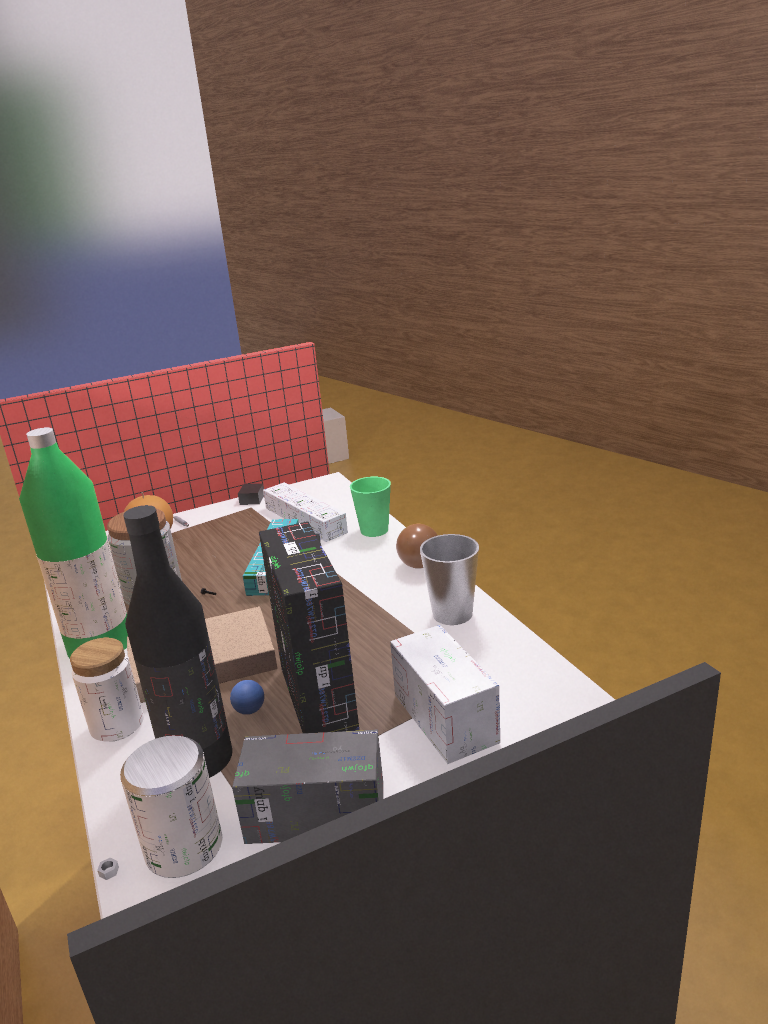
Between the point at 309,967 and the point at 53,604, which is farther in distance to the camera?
the point at 53,604

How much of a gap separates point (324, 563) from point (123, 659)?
0.261 m

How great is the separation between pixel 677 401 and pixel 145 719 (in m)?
3.017

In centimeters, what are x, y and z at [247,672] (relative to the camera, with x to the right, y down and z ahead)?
(-17.2, 20.2, 98.6)

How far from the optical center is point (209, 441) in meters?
1.531

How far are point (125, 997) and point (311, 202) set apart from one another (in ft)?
15.881

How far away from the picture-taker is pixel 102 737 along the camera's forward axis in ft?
2.921

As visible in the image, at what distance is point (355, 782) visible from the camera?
714 mm

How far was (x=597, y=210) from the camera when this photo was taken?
3386mm

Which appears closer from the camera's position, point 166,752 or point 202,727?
point 166,752

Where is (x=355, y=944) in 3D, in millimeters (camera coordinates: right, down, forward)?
(-24, 363, 656)

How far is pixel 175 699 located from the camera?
2.567ft

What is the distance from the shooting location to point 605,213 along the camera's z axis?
336.2 centimetres

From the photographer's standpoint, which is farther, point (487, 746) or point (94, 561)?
point (94, 561)

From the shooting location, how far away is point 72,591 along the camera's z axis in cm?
99.5

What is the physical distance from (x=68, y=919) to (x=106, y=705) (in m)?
1.093

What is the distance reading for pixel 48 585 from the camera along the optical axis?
100.3 centimetres
